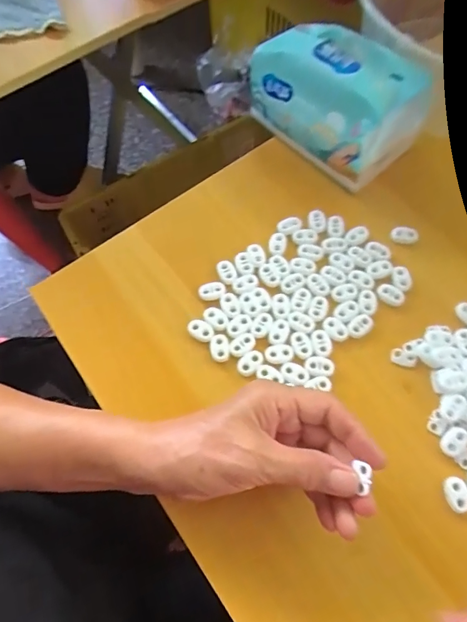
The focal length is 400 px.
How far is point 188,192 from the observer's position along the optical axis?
1.265ft

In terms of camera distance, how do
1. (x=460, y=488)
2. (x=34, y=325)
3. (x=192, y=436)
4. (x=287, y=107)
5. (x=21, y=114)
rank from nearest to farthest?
(x=192, y=436)
(x=460, y=488)
(x=287, y=107)
(x=21, y=114)
(x=34, y=325)

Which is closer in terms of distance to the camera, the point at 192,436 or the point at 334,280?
the point at 192,436

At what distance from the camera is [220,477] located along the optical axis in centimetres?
23.1

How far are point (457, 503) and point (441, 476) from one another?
1.9 cm

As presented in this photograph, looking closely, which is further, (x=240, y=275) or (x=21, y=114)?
(x=21, y=114)

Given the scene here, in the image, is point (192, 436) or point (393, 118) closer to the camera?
point (192, 436)

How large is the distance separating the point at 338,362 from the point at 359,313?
0.149ft

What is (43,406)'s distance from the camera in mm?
280

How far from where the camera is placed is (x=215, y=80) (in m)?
1.035

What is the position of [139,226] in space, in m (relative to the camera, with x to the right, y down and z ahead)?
(-0.088, -0.079, 0.373)

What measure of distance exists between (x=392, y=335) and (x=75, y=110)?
1.992ft

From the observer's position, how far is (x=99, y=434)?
0.257 meters

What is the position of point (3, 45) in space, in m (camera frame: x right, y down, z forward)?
(-0.273, -0.315, 0.475)

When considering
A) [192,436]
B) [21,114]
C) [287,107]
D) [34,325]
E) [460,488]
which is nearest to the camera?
[192,436]

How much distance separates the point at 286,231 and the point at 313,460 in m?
0.202

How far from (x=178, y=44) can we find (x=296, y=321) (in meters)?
1.105

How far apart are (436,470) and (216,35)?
109.8 cm

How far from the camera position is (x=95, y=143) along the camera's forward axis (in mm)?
1154

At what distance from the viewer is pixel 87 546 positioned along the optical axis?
0.348 metres

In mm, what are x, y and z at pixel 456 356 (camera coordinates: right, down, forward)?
(170, 35, 306)

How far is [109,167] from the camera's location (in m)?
0.892

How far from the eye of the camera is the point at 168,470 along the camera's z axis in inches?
9.38
